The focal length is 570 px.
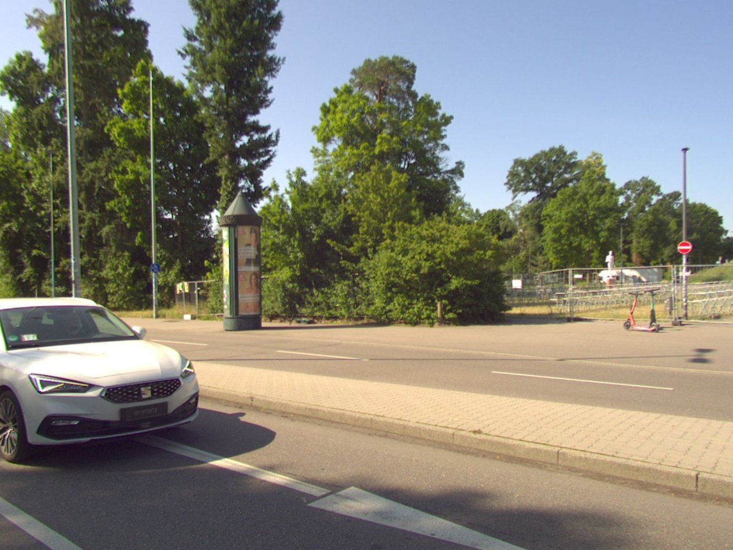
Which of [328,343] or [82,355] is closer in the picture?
[82,355]

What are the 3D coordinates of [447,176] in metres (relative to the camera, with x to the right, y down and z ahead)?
(7.20, -8.60, 51.61)

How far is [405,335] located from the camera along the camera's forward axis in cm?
1884

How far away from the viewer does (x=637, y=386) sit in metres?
9.52

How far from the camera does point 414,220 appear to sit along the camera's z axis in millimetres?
24355

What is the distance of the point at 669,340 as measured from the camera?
647 inches

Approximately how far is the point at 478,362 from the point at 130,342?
8629 millimetres

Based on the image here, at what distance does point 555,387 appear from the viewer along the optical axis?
9049 mm

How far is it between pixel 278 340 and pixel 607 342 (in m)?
9.74

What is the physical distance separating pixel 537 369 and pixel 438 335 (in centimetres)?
757

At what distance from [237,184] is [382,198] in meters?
13.3

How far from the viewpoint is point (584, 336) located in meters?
17.4

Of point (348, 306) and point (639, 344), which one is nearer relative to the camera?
point (639, 344)

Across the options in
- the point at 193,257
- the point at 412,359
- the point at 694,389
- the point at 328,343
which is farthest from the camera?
the point at 193,257

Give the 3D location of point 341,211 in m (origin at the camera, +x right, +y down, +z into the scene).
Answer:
(-1.15, -2.75, 25.31)

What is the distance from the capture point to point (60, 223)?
39.4 m

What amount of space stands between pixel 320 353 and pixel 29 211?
38.5 m

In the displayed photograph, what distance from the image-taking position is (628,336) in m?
17.3

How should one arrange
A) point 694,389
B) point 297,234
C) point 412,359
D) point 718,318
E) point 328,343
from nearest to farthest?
1. point 694,389
2. point 412,359
3. point 328,343
4. point 718,318
5. point 297,234

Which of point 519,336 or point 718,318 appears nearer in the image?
point 519,336

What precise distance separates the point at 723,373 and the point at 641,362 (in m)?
1.62

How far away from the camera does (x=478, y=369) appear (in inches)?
448

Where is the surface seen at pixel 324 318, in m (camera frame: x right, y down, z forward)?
(-1.87, 1.87, 24.83)
